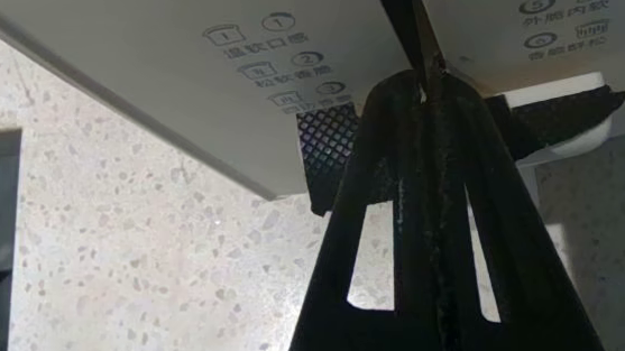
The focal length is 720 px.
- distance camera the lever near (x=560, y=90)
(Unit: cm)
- 13.9 centimeters.
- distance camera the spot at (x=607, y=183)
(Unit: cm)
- 21.1 centimeters.
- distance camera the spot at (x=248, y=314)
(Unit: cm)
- 23.7 centimeters.
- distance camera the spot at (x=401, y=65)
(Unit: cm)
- 12.5 centimeters.
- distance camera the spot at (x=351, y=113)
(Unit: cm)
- 14.0 centimeters.
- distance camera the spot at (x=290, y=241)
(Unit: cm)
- 23.6 centimeters.
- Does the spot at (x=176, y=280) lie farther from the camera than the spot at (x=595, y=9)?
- Yes.
